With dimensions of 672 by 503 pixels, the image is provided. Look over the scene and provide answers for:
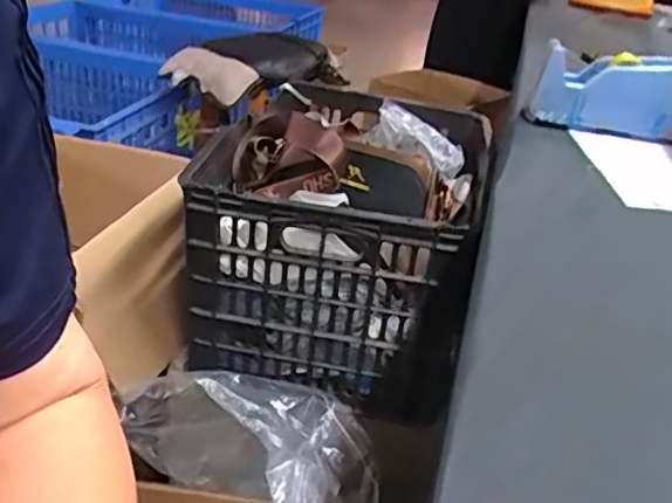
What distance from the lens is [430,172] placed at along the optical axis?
856 mm

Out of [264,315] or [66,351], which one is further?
[264,315]

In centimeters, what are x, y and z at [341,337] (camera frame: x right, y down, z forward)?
(0.6, 10.1, 81.8)

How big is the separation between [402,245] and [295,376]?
24.1 cm

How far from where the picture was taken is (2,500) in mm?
271

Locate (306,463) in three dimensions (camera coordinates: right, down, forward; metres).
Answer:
(-0.034, 0.243, 0.794)

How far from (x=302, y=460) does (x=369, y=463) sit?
0.256ft

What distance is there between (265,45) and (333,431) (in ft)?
3.809

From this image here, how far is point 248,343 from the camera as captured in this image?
33.35 inches

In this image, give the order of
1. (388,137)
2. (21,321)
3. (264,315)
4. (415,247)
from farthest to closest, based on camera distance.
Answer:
1. (388,137)
2. (264,315)
3. (415,247)
4. (21,321)

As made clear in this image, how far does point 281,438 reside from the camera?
2.617 ft

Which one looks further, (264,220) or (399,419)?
(399,419)

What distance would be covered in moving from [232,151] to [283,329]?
11.00 inches

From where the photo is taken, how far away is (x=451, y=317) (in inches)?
29.98

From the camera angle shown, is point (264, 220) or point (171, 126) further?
point (171, 126)

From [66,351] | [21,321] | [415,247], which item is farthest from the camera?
[415,247]

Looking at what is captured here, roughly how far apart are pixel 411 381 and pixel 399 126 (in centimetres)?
38.9

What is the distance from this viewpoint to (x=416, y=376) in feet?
2.691

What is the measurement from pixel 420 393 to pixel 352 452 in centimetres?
10.7

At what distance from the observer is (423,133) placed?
1.032 m

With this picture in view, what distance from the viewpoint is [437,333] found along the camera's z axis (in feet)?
2.568

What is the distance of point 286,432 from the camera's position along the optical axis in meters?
0.809

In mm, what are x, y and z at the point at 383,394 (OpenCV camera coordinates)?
(58, 176, 852)
